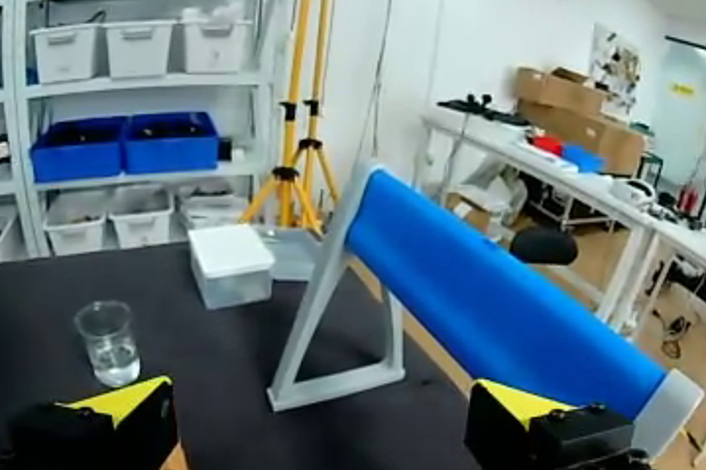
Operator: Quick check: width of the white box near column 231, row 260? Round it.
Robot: 11 cm
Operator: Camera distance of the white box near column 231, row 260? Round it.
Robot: 58 cm
